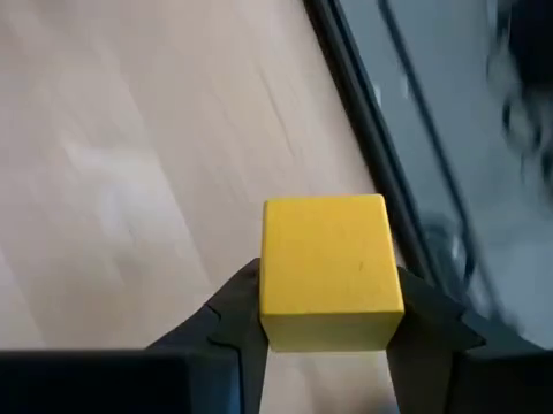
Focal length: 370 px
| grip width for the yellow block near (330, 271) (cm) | 3 |
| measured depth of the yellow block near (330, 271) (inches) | 3 |
